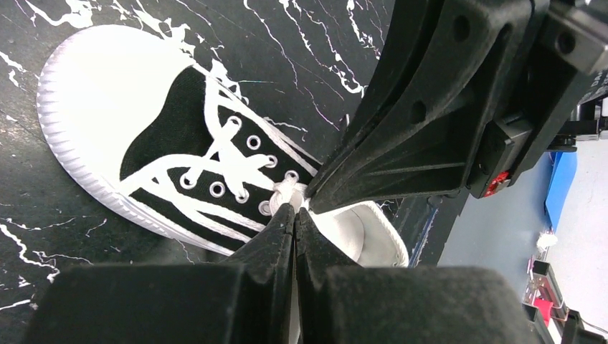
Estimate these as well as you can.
what is distance of point 297,135 to the camera
Report lengths in cm.
26.3
How far does the camera sit from point 532,83, in cm?
11.1
what is distance of point 519,198 to the camera
Report lengths in cm.
60.9
Check which of point 130,193 and point 125,266 is farther from the camera.
point 130,193
What's the as-the-crow-flies distance from point 130,193 to point 519,198, in cm?
69.4
What's the depth to point 19,196, in cm?
15.6
What's the camera's distance to point 431,130, in cm?
14.1
